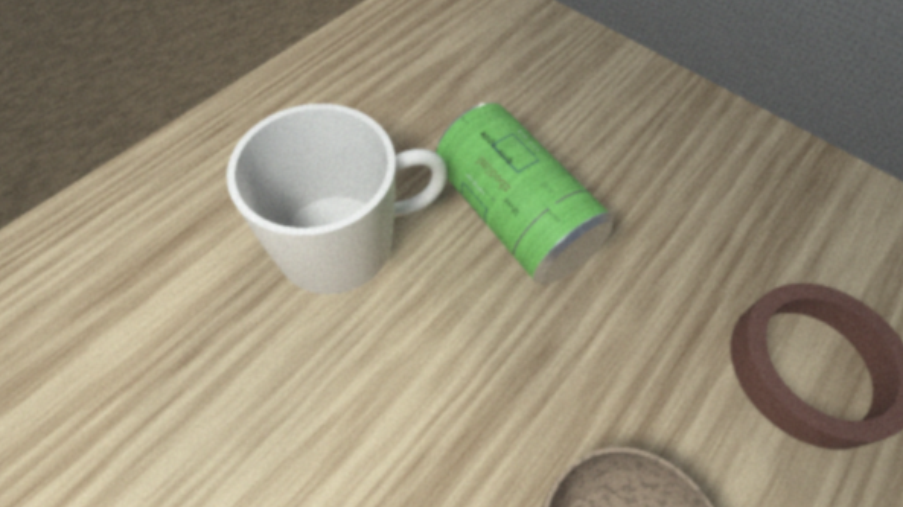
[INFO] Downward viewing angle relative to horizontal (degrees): 61
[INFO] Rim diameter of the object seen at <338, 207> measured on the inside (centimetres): 8.9
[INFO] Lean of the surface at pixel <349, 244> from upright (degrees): 4
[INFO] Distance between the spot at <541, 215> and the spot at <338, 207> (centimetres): 15.6
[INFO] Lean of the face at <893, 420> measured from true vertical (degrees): 89
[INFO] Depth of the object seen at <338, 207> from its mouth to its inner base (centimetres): 8.7
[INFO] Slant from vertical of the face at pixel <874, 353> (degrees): 0
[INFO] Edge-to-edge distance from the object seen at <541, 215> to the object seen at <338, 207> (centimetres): 1.0
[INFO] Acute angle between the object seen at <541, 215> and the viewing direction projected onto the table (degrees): 38
